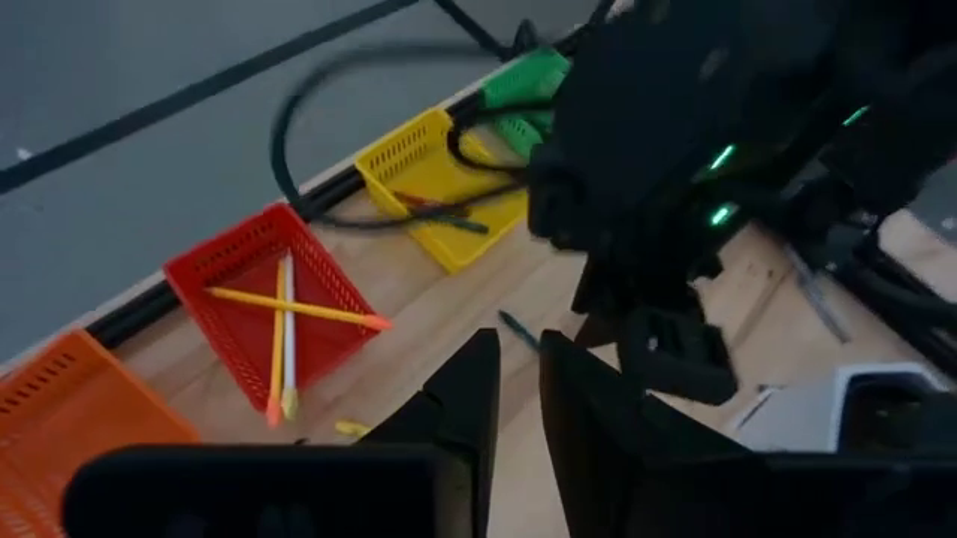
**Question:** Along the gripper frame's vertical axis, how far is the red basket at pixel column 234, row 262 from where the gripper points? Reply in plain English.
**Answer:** Go 8.2 cm down.

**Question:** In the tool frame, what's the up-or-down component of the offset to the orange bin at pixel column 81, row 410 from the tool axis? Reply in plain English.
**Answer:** Jog 17.5 cm down.

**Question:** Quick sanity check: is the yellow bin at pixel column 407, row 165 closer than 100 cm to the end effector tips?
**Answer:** Yep

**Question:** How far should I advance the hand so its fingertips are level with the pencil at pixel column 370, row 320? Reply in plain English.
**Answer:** The pencil at pixel column 370, row 320 is 25.4 cm ahead.

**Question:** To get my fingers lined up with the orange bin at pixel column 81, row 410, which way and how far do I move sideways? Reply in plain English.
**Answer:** 32.7 cm left, approximately.

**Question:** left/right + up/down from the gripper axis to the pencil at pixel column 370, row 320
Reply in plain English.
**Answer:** The gripper should go 10.0 cm left and 11.2 cm down.

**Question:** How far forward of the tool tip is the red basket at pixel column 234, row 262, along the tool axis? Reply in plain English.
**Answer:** It's 30.9 cm.

